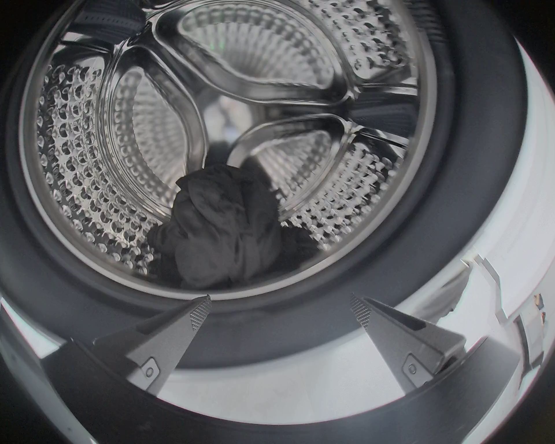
Which sits in front relative to the camera, the surface at (217, 337) or the dark garment at pixel (223, 231)?
the surface at (217, 337)
From where the camera sits, does the surface at (393, 109) lie nearer than the surface at (168, 123)?
yes
How much more remote from the camera is the surface at (323, 88) than the surface at (178, 331)? No need to be exact. Spell it out.
sixteen centimetres
